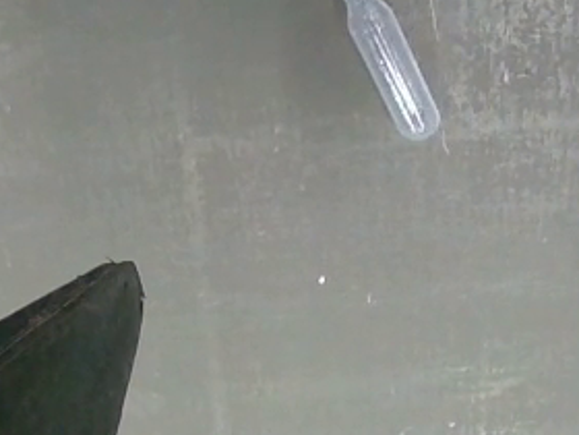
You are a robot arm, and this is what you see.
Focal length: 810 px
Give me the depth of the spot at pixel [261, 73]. Approx. 8.2 inches.
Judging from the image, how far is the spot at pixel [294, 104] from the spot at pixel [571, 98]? Approx. 3.0 inches.
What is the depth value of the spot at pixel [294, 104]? Approx. 8.3 inches.
